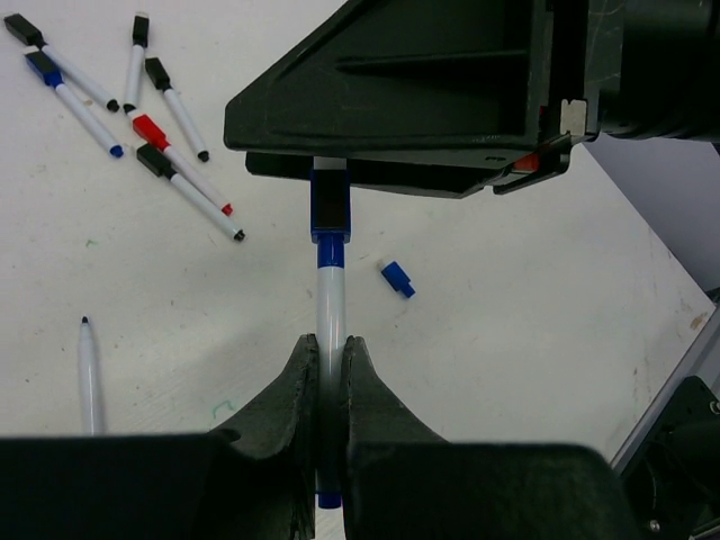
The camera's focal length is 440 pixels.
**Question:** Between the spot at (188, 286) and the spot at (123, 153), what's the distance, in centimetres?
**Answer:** 11.9

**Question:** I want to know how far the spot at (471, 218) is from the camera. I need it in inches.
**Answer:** 17.8

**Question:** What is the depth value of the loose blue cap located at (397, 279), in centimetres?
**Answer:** 37.5

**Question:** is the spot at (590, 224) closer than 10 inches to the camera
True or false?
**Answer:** false

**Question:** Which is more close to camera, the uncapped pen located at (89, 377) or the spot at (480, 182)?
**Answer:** spot at (480, 182)

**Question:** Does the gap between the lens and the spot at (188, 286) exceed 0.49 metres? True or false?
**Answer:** false

